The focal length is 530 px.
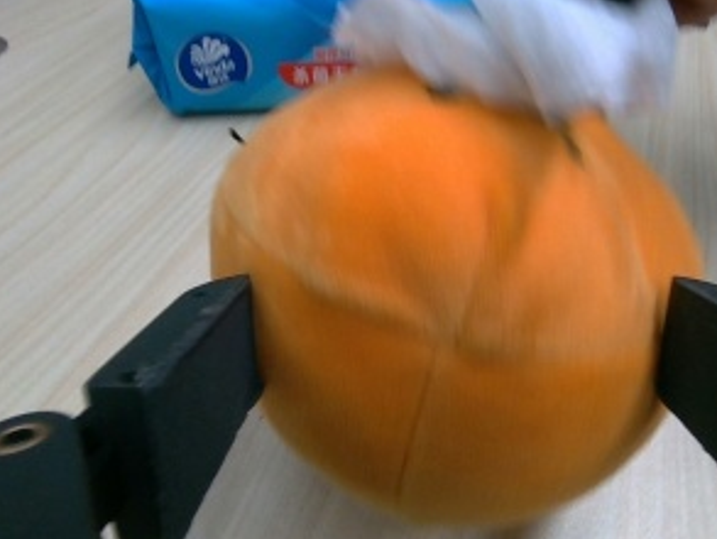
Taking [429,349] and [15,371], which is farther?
[15,371]

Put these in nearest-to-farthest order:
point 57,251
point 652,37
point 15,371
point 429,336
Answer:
point 429,336
point 652,37
point 15,371
point 57,251

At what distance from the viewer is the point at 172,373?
0.219 feet

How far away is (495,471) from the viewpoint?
8.2 centimetres

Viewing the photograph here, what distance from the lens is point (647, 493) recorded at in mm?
150

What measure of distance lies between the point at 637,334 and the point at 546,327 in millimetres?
19

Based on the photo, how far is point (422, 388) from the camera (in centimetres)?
7.9

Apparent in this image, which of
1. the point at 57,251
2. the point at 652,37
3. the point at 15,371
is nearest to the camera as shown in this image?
the point at 652,37

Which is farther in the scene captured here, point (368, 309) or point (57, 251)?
point (57, 251)

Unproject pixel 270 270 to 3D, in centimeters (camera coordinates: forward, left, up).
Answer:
(8.9, 1.4, 0.0)

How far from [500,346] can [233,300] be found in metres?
0.042

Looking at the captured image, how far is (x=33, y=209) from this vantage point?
0.252 metres

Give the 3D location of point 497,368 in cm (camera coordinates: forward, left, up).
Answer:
(7.6, -2.1, -1.5)

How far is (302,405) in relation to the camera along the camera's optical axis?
88 millimetres

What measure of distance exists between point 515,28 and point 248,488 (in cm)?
14.3

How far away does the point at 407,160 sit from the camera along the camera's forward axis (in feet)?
0.272

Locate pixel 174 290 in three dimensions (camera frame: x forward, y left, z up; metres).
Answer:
(0.215, 0.071, -0.008)

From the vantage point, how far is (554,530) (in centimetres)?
14.7

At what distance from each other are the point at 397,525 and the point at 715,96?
297 millimetres

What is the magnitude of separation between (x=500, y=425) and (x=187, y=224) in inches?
7.56

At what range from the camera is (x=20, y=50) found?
355 mm

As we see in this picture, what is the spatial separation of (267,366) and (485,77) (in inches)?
2.39
